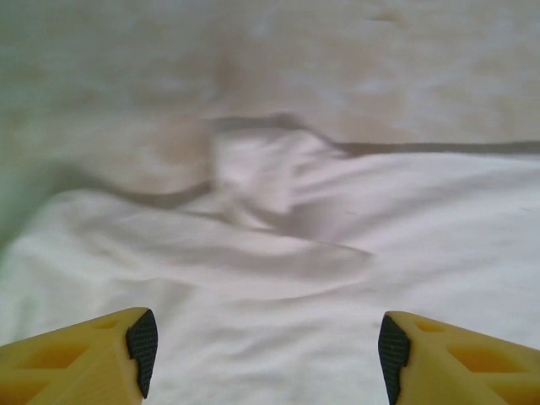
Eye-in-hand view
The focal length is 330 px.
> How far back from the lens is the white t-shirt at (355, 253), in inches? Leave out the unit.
9.2
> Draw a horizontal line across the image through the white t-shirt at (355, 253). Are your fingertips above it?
no
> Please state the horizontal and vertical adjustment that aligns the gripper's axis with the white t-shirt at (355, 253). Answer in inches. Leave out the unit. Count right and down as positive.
(+2.4, +2.4)
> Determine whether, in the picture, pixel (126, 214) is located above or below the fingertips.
above
